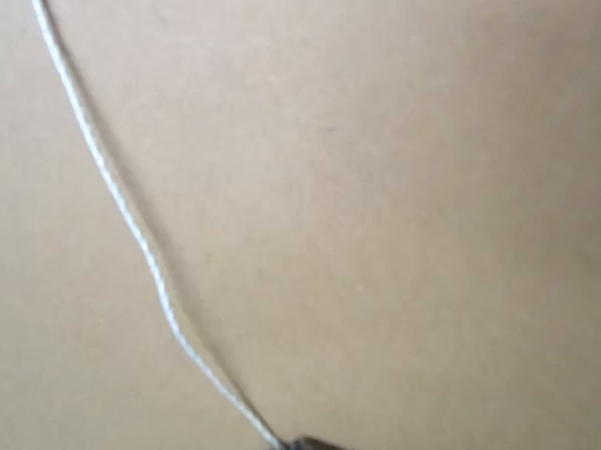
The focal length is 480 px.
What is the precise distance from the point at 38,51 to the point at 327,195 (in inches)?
2.14

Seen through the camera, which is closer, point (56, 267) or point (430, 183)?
point (430, 183)

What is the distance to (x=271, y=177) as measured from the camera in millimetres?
70

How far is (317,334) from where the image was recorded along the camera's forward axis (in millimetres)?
79

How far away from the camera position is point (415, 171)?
6.3cm

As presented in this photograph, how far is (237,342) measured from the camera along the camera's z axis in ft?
0.282

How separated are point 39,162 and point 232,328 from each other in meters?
0.046

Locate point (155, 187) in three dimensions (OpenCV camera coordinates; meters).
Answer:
(-0.024, -0.006, 0.080)

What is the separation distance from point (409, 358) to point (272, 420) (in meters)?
0.030

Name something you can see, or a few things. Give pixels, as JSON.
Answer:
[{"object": "white string", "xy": [79, 107]}]

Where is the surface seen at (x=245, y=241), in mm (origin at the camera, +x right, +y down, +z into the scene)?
(-9, 2, 77)

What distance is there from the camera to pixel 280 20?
6.1cm

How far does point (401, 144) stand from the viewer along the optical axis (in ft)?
0.203

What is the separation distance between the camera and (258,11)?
2.41 inches

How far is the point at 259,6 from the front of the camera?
0.199ft

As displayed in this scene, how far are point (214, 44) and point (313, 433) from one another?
64 mm

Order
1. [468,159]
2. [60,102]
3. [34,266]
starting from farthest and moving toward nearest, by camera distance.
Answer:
[34,266] > [60,102] > [468,159]

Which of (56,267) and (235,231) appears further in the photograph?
(56,267)
